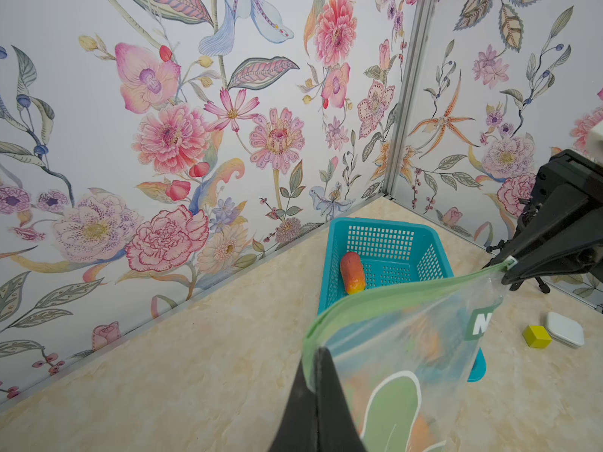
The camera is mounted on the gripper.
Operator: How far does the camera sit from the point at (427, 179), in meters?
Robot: That's 0.856 meters.
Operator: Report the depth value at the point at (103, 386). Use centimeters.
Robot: 47.0 centimeters from the camera.
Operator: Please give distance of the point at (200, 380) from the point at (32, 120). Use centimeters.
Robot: Approximately 43.5 centimeters.
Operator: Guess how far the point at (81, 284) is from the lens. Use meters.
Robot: Roughly 0.462 meters.
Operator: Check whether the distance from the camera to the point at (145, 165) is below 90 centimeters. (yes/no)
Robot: yes
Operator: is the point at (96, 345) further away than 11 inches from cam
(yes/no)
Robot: yes
